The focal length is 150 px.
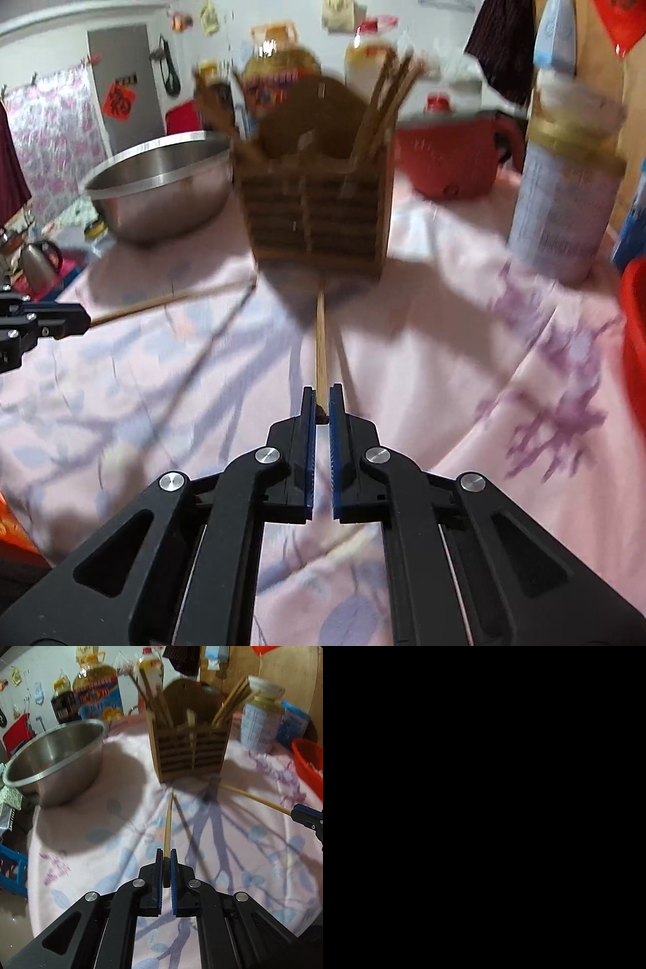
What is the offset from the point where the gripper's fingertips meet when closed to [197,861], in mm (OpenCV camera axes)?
(47, 37, 77)

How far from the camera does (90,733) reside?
34.6 cm

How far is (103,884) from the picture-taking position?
0.624 feet

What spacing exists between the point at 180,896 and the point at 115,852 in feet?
0.572

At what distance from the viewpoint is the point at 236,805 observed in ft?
0.858

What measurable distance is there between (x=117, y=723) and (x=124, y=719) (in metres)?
0.031

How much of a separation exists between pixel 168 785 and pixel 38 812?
30.6cm

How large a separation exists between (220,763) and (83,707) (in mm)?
480

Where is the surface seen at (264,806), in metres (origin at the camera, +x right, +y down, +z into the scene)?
(0.207, -0.004, 0.256)

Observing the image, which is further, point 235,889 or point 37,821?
point 37,821

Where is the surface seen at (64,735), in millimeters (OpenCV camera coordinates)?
(-284, -212, 343)

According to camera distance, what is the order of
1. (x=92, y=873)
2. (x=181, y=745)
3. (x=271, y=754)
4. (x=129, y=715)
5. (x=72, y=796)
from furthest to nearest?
1. (x=129, y=715)
2. (x=271, y=754)
3. (x=72, y=796)
4. (x=181, y=745)
5. (x=92, y=873)

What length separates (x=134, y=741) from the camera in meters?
0.435

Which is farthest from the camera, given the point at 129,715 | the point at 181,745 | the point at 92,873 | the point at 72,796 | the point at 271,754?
the point at 129,715

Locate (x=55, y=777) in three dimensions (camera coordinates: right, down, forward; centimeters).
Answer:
(-17.5, -5.1, 20.4)

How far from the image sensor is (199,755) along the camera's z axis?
0.273m

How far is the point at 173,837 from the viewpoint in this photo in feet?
0.763

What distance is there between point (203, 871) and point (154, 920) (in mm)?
97

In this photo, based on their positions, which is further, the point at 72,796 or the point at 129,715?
the point at 129,715

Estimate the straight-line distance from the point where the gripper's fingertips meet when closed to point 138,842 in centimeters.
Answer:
11.0

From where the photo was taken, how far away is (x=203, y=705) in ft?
0.795

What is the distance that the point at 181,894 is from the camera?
7.1 cm

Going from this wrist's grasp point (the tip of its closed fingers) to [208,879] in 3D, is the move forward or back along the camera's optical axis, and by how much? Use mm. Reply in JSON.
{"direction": "forward", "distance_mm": 59}

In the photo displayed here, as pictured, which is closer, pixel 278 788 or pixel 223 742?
pixel 223 742

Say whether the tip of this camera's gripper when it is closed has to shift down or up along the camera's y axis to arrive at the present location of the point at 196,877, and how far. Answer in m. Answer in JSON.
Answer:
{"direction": "down", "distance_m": 0.055}

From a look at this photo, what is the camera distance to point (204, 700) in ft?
0.769

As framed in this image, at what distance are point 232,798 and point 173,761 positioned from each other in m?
0.133
